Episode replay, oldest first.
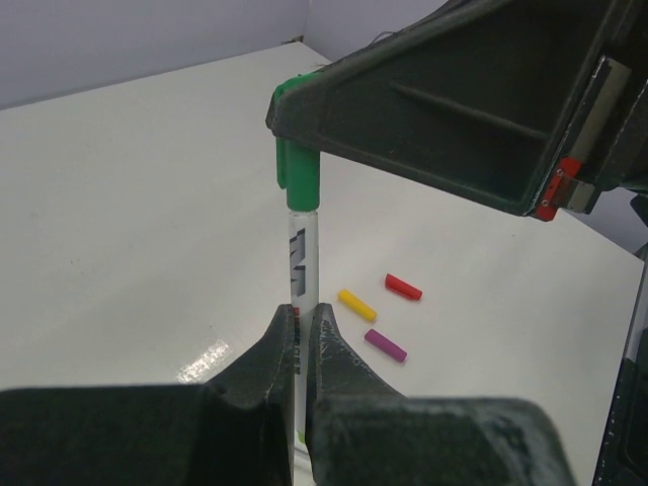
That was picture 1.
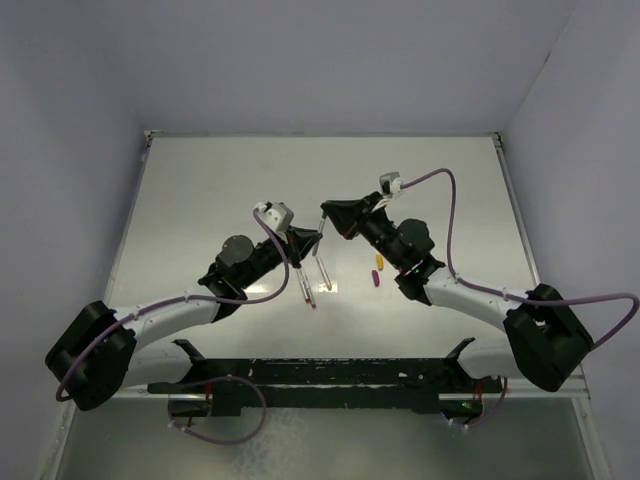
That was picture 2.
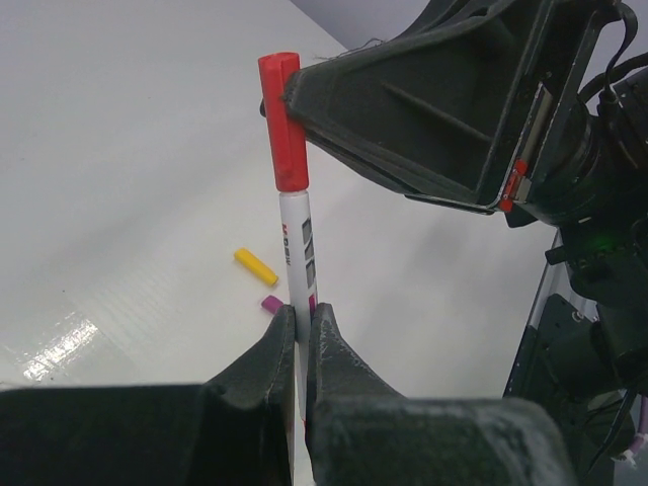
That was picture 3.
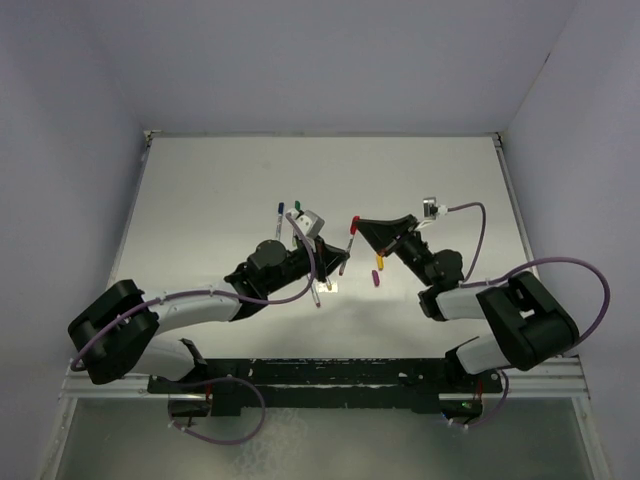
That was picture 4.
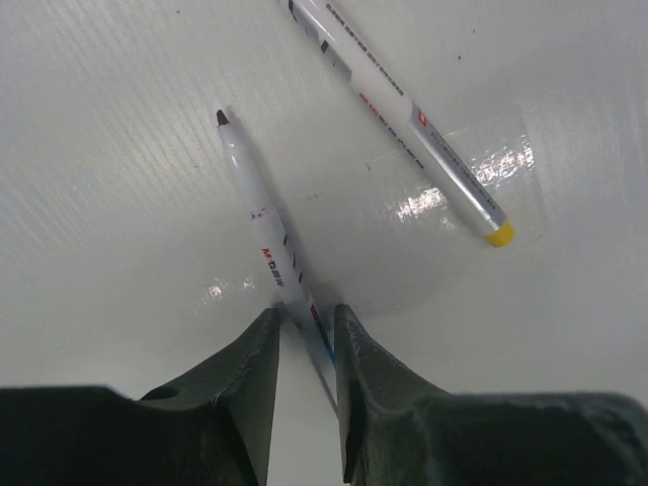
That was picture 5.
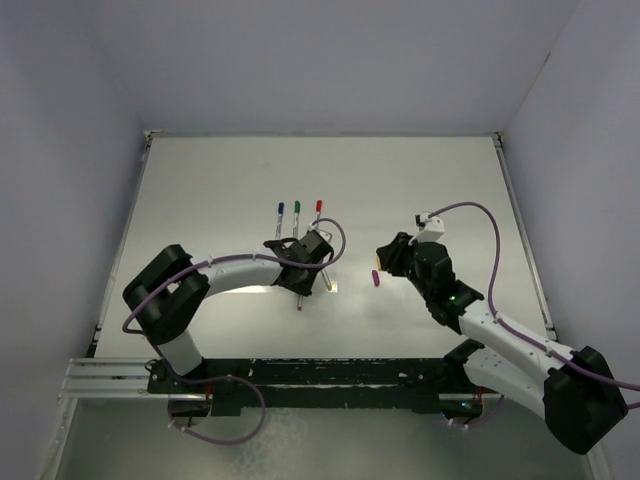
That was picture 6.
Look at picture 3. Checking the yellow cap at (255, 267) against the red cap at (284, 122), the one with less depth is the red cap.
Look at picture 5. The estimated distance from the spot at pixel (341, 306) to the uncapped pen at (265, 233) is four centimetres.
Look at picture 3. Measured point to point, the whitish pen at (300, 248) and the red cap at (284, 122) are four centimetres apart.
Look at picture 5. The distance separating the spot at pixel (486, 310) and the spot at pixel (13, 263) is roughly seventeen centimetres.
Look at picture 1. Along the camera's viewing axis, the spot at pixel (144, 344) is thirty-two centimetres out.
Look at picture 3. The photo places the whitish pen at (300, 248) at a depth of thirteen centimetres.
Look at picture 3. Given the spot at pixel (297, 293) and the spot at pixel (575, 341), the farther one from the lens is the spot at pixel (575, 341).
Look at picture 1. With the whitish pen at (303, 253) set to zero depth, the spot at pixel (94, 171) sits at twenty-nine centimetres.
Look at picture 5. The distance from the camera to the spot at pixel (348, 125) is twelve centimetres.
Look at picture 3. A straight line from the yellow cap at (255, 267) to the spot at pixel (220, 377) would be twenty-five centimetres long.
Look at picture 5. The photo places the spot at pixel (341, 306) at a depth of fourteen centimetres.
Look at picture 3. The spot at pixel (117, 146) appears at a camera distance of thirty-five centimetres.
